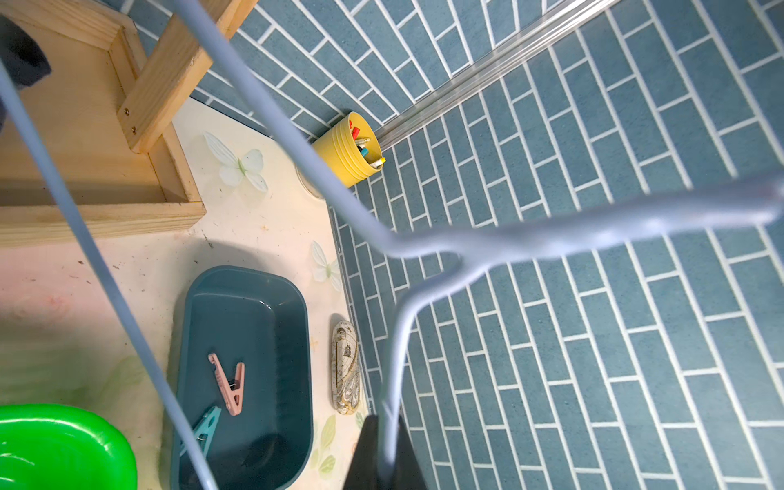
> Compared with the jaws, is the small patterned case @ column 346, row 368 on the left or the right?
left
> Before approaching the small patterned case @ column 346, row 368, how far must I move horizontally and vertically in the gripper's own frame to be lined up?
left: 6.7 cm, then down: 29.9 cm
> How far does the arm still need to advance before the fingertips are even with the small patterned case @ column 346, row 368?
30.3 cm
